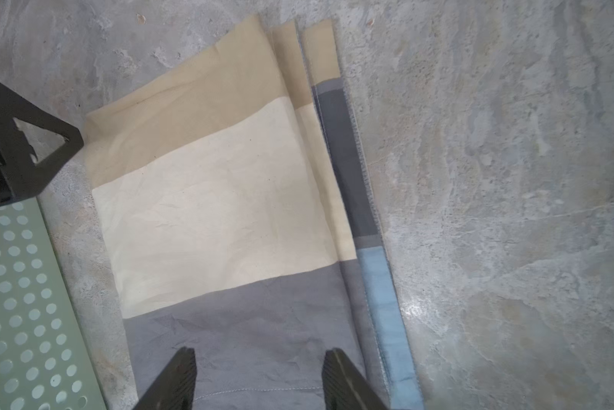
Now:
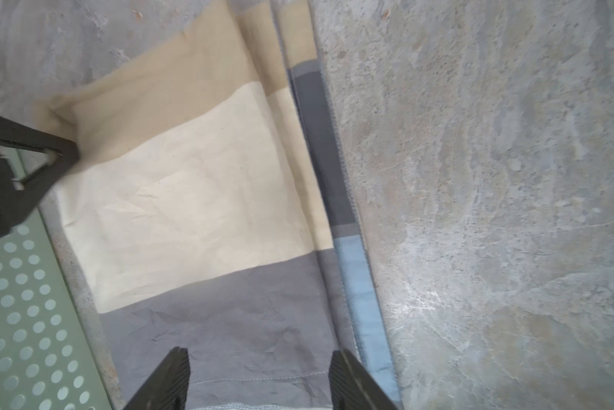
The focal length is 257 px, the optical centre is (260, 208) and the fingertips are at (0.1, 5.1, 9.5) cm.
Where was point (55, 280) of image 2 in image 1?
[51, 269]
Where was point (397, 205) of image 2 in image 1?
[381, 197]
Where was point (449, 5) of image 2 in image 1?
[427, 16]
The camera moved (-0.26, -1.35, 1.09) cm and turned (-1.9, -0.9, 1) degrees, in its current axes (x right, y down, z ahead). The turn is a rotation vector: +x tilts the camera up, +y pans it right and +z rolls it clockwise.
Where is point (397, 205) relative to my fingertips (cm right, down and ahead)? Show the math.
Same point in image 1: (381, 197)
Lens distortion: small
Without the rotation = (381, 197) rotated by (1.9, 0.9, -1) degrees = (386, 186)
Parallax in y = 186 − 205 = -19 px
Pixels from centre = 186 − 208 = -22 px
Depth = (focal length × move down − pixels from centre × move ahead) ÷ parallax = (257 × (-1.35) − (-22) × 1.09) ÷ (-19) = (-346.95 − (-23.98)) ÷ (-19) = -322.97 ÷ (-19) = 17.0 cm
Right of the camera = (x − centre x) × depth ÷ focal length = (397 − 260) × 17.0 ÷ 257 = 9.1 cm
Down from the camera = (y − centre y) × depth ÷ focal length = (205 − 208) × 17.0 ÷ 257 = -0.2 cm
From the fingertips = (right, down, depth) − fingertips = (9.1, -0.2, 17.0) − (0.1, 5.1, 9.5) = (9.0, -5.3, 7.5) cm
Would closing now pinch that exact spot? no
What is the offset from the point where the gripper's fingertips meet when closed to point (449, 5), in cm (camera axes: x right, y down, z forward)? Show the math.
Same point in image 1: (427, 16)
Lens distortion: small
Without the rotation = (427, 16) rotated by (1.9, 0.9, -1) degrees = (434, -3)
Parallax in x = 434 − 449 = -15 px
Pixels from centre = 434 − 260 = 174 px
Depth = (focal length × move right − pixels from centre × move ahead) ÷ parallax = (257 × (-0.26) − 174 × 1.09) ÷ (-15) = (-66.82 − 189.66) ÷ (-15) = -256.48 ÷ (-15) = 17.1 cm
Right of the camera ≈ 12.6 cm
Down from the camera ≈ -12.6 cm
From the fingertips = (right, down, depth) − fingertips = (12.6, -12.6, 17.1) − (0.1, 5.1, 9.5) = (12.5, -17.7, 7.6) cm
Would closing now pinch that exact spot? no
